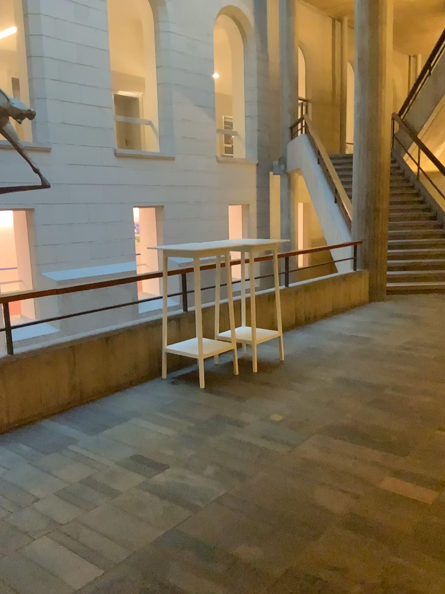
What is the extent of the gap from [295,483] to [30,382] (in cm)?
212

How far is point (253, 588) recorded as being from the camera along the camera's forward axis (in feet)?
7.34

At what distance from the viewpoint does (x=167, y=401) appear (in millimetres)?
4455

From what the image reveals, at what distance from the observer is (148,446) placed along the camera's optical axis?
11.9 feet

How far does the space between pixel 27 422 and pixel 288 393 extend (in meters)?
2.00

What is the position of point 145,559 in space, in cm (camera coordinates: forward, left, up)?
(245, 33, -115)

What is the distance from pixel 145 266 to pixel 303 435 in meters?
1.95

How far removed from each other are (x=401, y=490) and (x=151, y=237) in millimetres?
2800

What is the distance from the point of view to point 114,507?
9.43ft

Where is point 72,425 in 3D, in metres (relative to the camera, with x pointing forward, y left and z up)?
(4.00, 1.07, -0.91)

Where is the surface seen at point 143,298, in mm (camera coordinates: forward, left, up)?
(4787, 677, -13)

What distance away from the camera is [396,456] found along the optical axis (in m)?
3.34

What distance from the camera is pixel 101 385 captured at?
4.62 m

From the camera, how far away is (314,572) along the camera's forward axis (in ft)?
7.64

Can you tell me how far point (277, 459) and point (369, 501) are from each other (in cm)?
67

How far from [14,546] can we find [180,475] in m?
0.96

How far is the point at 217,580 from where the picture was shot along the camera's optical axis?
7.51 feet

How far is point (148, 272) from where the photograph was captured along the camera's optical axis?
4.72m
